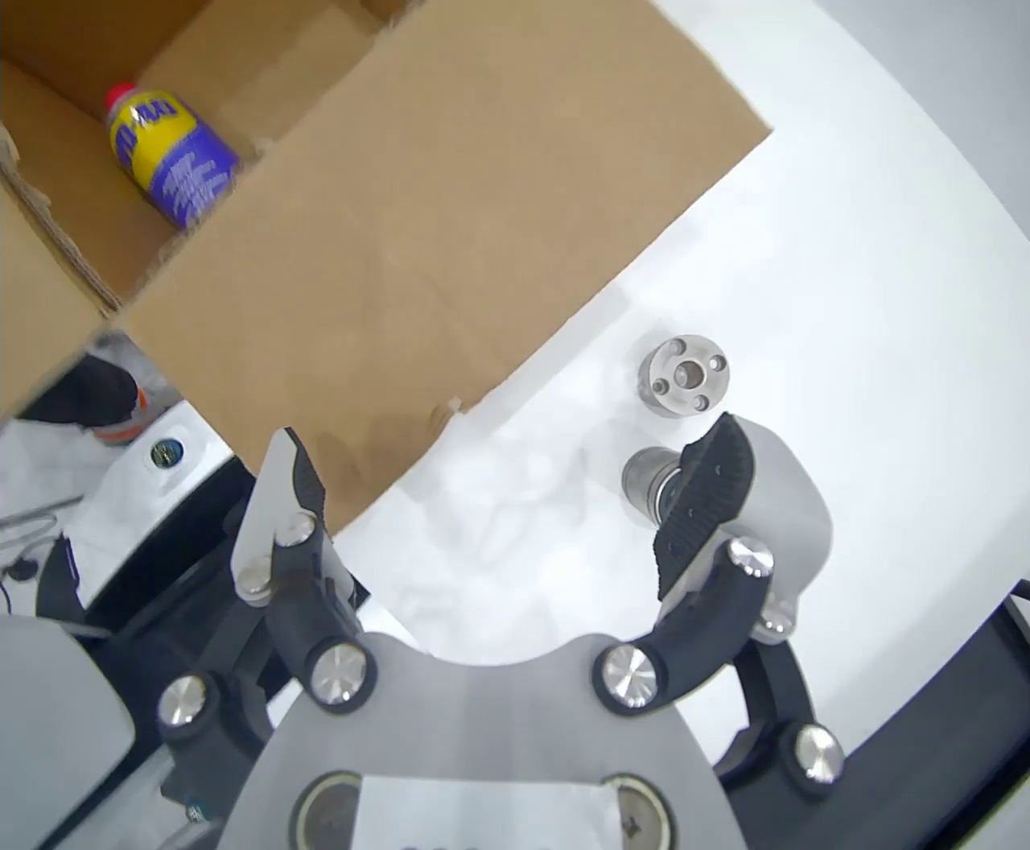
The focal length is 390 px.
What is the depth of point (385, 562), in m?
0.31
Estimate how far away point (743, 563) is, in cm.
7.4
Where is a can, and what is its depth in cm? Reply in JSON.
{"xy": [158, 140], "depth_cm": 23.6}
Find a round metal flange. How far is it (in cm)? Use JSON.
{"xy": [685, 376], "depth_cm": 27.4}
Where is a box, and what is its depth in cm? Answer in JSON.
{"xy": [452, 172], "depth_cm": 14.2}
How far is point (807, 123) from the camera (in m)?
0.27
